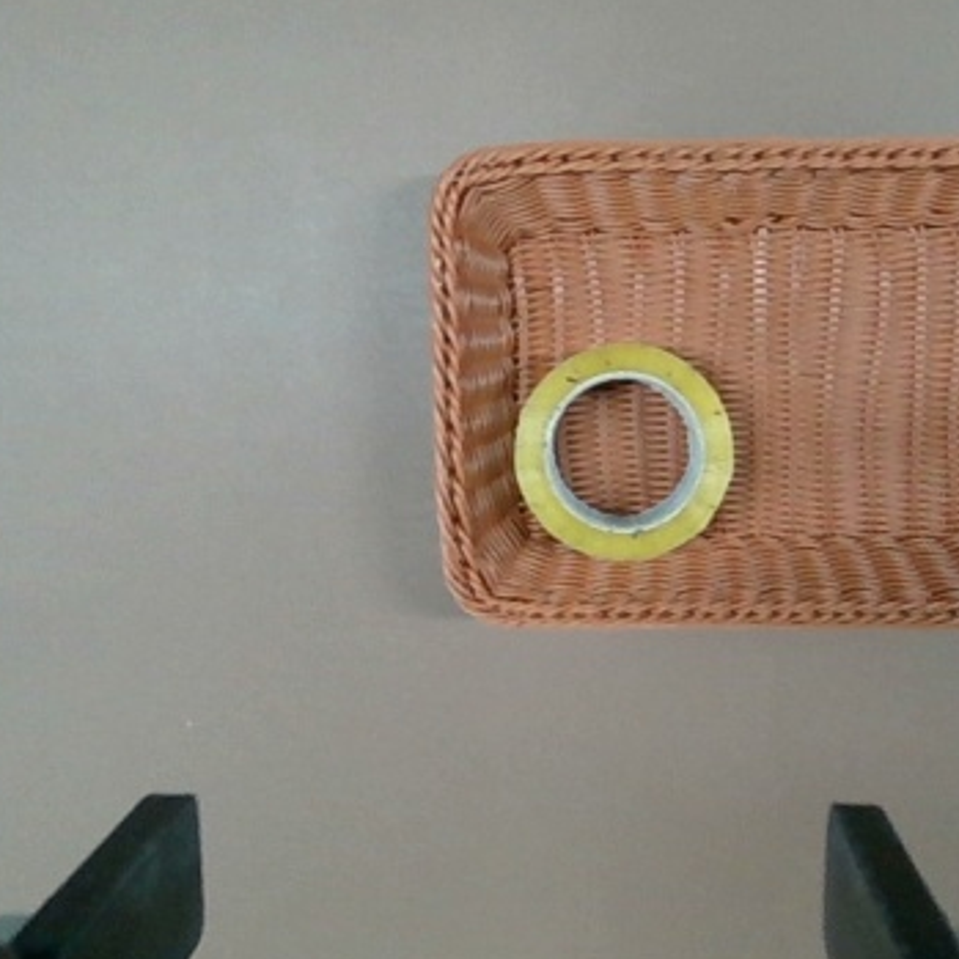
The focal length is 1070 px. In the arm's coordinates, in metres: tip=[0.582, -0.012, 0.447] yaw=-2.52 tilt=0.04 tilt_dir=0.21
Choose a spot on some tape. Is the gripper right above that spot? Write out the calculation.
Tape: pixel (625, 537)
Spot straight below the gripper: (592, 520)
Offset right in the picture ≈ 0.017 m
Offset up in the picture ≈ -0.010 m
Picture right, in the arm's axes = (cos(yaw), sin(yaw)) = (cos(-2.52), sin(-2.52)) = (-0.813, -0.582)
Picture up, in the arm's axes = (-sin(yaw), cos(yaw)) = (0.582, -0.813)
Move = offset right · picture right + offset up · picture up = 0.017 · (-0.813, -0.582) + (-0.010) · (0.582, -0.813) = (-0.020, -0.002) m
New position = tip + move = (0.582, -0.012) + (-0.020, -0.002) = (0.562, -0.014) m
Distance to move = √((-0.020)² + (-0.002)²) = 0.02010 m
Lined up (within 0.02 m)? 0.02010 ≥ 0.02, so no
